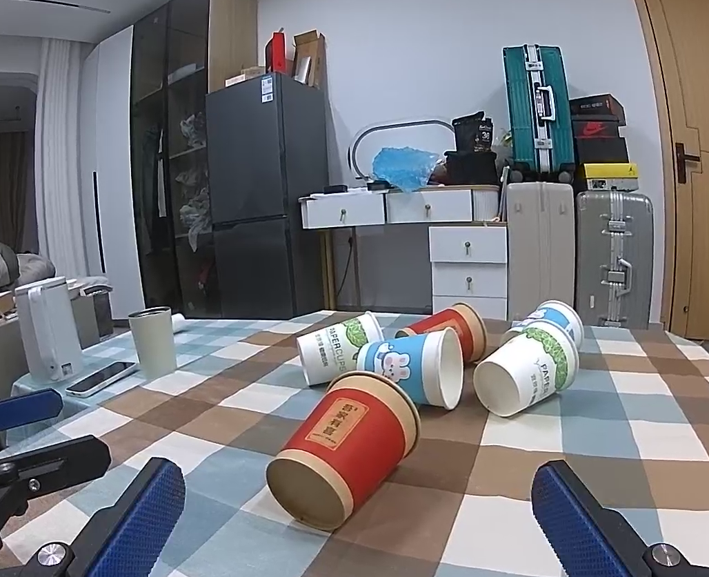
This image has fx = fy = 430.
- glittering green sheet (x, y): glittering green sheet not found
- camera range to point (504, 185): 6 feet
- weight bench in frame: no
